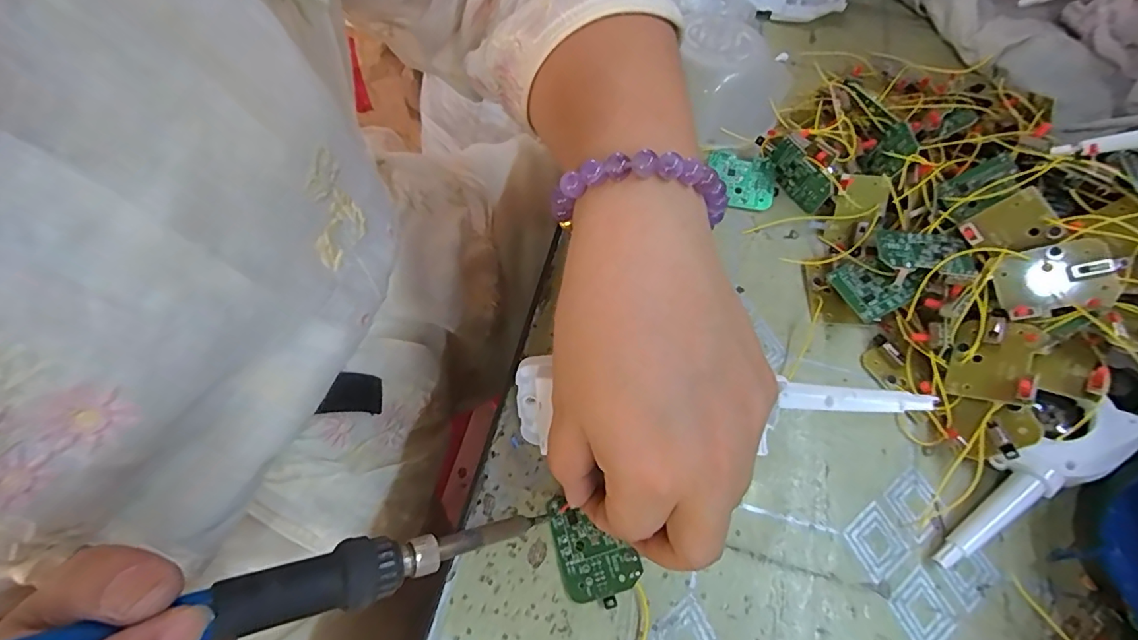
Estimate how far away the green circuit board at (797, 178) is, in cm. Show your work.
Edges: (781, 139), (818, 210)
Physical span ≈ 4.8 cm
Span in the image = √((818 − 781)² + (210 − 139)²) = 80 px
Focal length ≈ 510 px
Depth = focal length × physical span / span in the image = 510 × 4.8 / 80 = 30.6 cm
